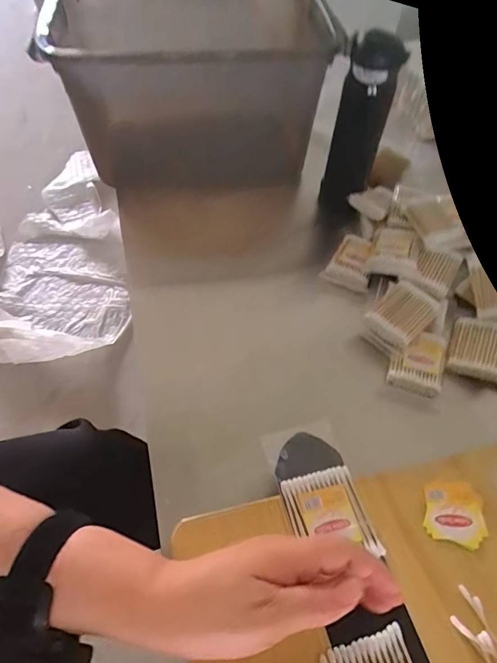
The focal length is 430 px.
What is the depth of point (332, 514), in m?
0.332
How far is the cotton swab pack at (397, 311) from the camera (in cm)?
50.2
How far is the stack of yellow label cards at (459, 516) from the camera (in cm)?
34.7
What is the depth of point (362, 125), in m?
0.544
